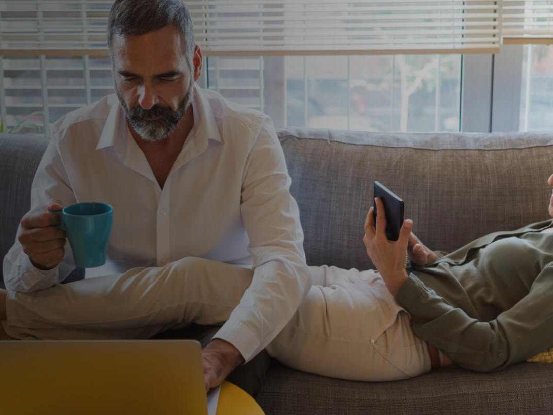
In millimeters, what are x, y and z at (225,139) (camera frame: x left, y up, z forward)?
(111, 148, 1881)

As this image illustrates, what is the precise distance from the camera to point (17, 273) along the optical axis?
171 cm

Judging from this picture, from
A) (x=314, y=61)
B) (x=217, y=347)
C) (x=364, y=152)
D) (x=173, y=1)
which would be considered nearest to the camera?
(x=217, y=347)

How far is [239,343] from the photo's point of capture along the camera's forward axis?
4.86 feet

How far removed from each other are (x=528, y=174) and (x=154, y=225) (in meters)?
0.94

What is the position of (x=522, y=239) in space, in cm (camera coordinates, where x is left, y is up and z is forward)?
(-54, -7, 187)

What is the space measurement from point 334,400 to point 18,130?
1.65 meters

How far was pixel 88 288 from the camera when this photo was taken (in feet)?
5.63

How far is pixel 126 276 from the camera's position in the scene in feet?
5.73

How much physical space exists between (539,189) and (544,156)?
0.10m

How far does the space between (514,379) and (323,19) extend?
129cm

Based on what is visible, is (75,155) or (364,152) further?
(364,152)

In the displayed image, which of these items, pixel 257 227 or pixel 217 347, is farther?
pixel 257 227

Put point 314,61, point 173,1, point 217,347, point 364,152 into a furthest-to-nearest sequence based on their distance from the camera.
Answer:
point 314,61 > point 364,152 > point 173,1 > point 217,347

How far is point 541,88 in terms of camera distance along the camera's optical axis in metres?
2.74

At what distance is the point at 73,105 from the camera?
2.84 m

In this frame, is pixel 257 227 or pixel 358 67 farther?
pixel 358 67

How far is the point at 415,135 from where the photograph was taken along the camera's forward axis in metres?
2.28

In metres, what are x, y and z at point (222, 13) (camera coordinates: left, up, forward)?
(0.16, 0.59, 2.60)

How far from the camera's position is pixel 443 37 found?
2530 mm

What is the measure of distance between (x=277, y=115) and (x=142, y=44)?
1162 mm

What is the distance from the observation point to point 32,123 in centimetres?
282

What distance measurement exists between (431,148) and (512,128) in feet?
2.04
